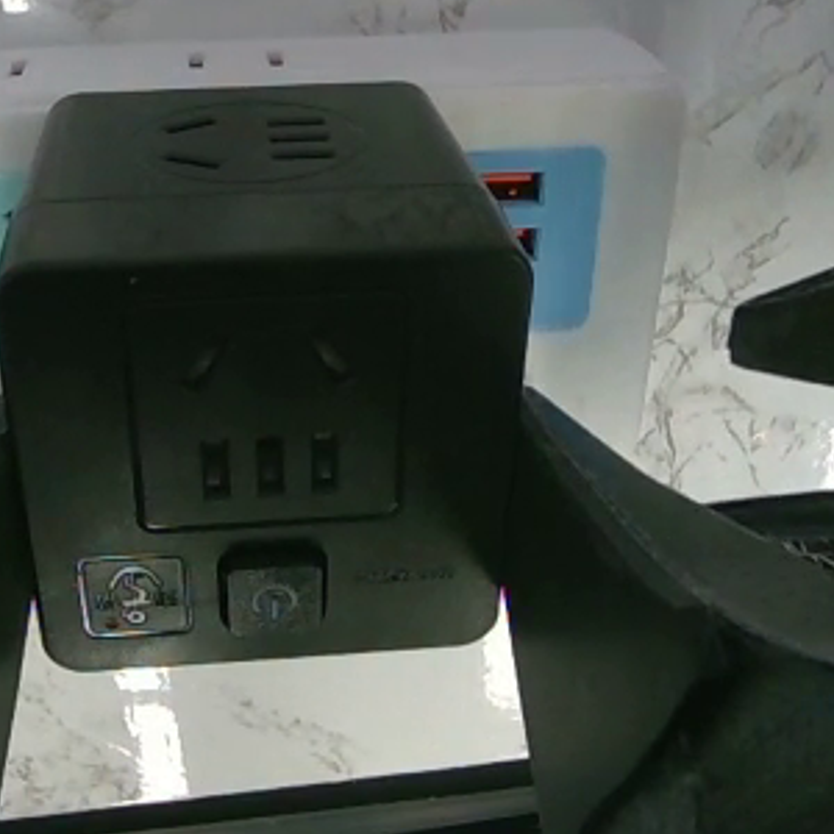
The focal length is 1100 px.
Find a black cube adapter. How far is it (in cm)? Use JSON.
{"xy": [262, 293], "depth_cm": 11.6}
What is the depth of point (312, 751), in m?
0.279
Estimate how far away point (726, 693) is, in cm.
7.3
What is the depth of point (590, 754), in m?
0.104
